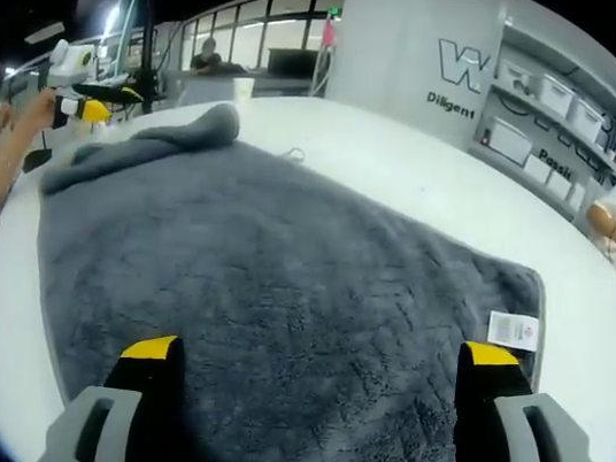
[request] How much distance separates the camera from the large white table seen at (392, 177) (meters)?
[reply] Around 0.348 meters.
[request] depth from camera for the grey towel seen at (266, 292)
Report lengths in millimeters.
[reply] Around 150 millimeters.
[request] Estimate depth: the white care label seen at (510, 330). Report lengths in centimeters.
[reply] Around 13.1 centimeters.
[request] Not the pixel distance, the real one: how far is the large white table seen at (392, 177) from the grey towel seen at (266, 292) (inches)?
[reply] Around 11.0 inches.
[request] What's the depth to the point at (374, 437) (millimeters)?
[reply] Around 85 millimeters.
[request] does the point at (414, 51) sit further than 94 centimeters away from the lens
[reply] Yep.
